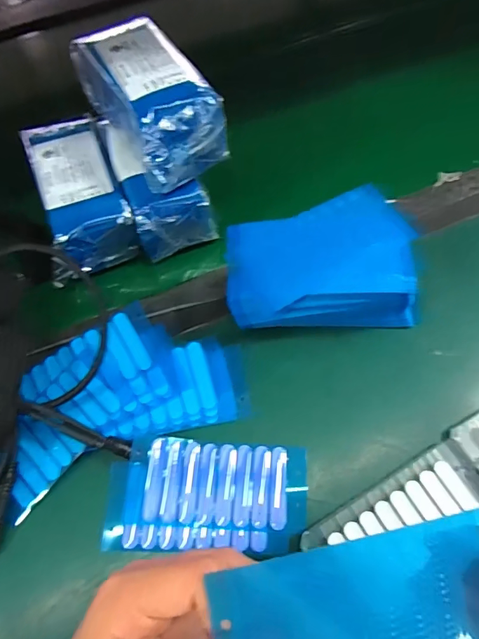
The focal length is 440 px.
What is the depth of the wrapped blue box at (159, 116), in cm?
31.9
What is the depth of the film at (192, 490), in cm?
29.1
